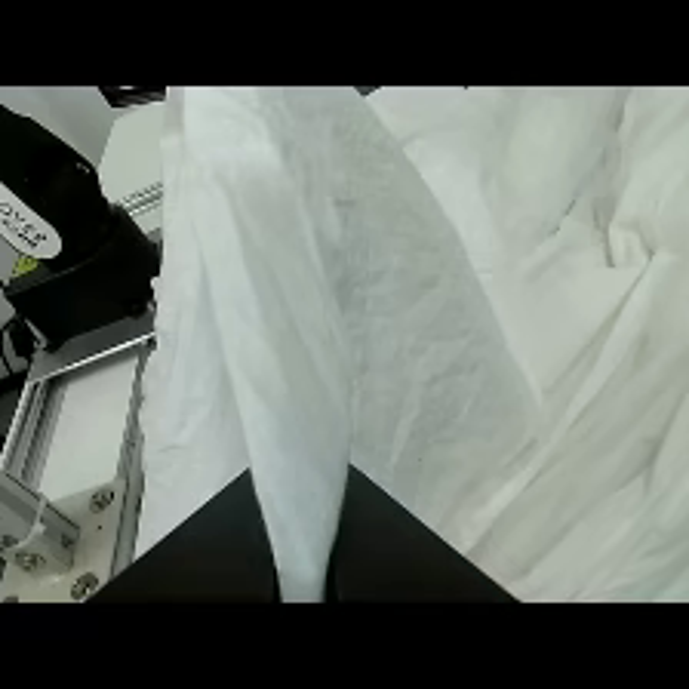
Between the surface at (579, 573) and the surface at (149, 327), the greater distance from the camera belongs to the surface at (149, 327).
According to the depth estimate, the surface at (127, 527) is 52.7 cm from the camera.
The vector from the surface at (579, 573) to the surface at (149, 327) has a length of 46.5 cm.
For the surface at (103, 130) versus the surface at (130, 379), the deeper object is the surface at (103, 130).
